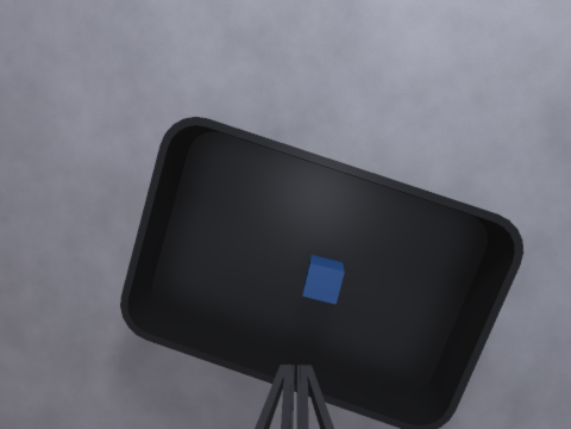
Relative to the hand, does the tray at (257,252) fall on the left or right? Left!
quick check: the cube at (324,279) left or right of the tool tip Right!
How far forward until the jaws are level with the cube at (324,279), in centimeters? About 11.3 centimeters, forward only.
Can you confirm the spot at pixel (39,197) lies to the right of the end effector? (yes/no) No
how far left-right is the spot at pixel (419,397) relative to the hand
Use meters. I'd say 0.094 meters to the right.
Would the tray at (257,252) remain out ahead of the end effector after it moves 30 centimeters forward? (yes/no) No
